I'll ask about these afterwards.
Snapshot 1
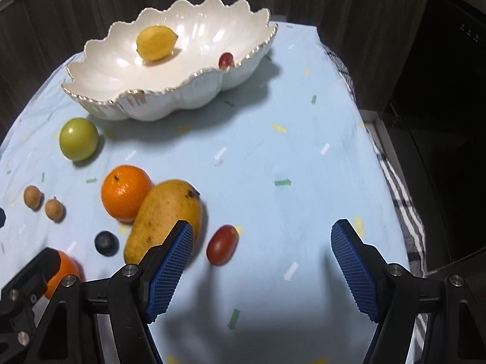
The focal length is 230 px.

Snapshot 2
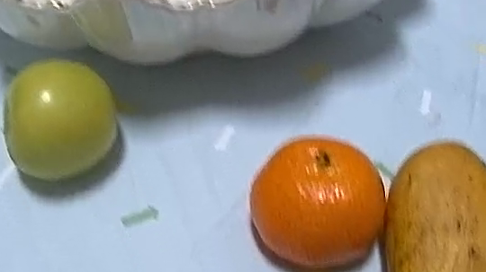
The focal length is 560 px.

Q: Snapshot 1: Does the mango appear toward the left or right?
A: Left
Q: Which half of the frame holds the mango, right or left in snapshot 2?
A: Right
